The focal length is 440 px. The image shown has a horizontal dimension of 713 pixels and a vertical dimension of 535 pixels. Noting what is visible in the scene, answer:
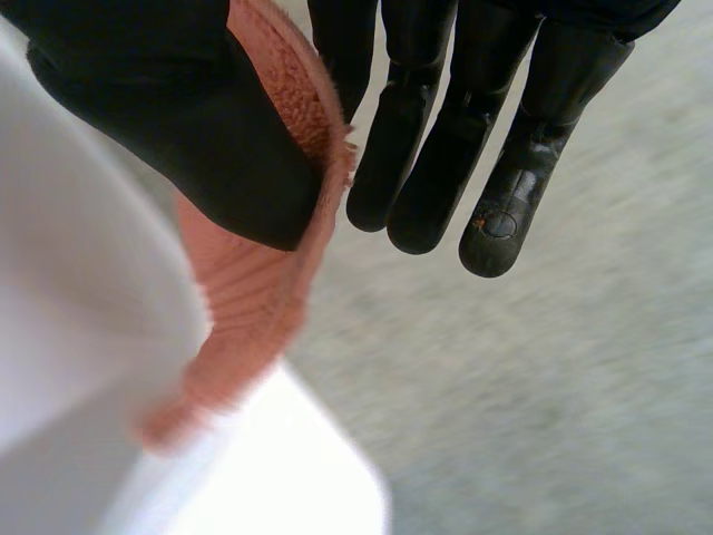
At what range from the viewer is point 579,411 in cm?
64.8

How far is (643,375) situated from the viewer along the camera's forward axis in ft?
2.063

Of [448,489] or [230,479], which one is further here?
[448,489]

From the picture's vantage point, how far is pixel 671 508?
65.3 cm

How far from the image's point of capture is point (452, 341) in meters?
0.655

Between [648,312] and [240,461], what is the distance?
0.580m

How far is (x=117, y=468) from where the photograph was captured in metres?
0.390

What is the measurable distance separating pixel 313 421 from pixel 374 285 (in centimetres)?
22.2

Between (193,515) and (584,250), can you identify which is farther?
(584,250)

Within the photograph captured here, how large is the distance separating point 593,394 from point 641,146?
0.356 m

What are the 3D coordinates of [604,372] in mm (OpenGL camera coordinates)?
(367, -159, -635)

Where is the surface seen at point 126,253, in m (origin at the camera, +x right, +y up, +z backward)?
(-0.287, 0.013, -0.555)

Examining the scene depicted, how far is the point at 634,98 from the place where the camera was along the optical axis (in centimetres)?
58.1

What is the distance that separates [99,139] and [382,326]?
1.725 ft

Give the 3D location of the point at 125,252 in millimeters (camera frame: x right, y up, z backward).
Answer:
(-289, 14, -555)

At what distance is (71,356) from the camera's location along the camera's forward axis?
1.364ft

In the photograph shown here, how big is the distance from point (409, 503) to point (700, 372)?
47.2cm

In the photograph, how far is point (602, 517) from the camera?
2.192 feet

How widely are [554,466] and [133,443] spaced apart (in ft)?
1.939

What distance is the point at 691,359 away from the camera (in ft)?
2.027

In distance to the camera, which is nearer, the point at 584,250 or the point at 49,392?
the point at 49,392
